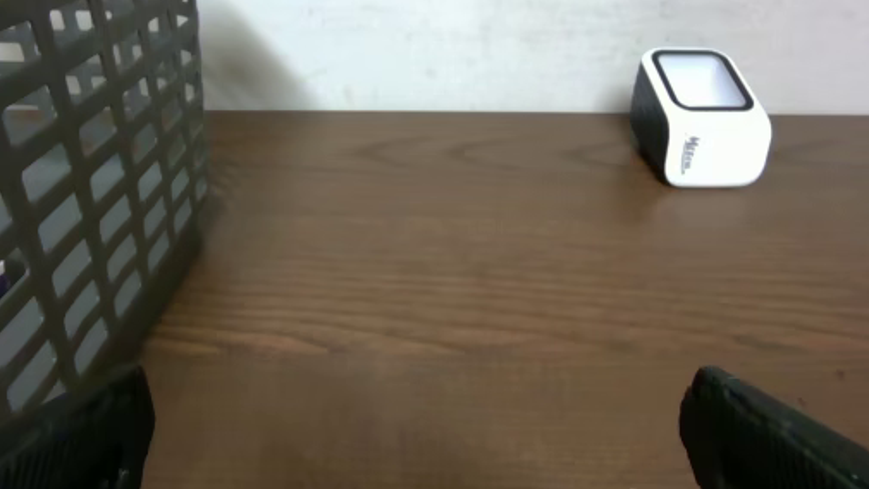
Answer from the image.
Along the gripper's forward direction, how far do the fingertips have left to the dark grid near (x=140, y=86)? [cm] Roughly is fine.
20
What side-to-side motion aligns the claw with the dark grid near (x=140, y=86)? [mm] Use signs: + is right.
-136
